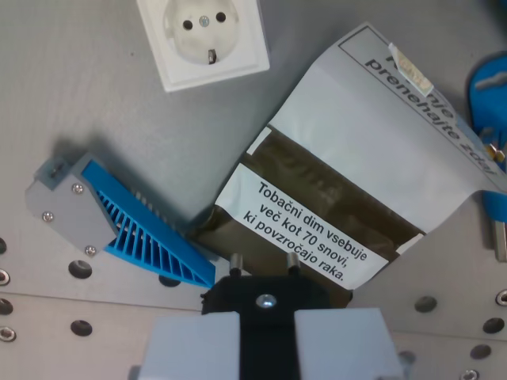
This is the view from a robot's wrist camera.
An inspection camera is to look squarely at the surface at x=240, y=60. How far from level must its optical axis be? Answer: 87°.
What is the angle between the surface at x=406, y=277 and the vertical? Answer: 90°.
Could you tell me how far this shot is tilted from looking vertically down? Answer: 26°.
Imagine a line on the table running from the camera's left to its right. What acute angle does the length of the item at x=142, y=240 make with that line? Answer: 48°.
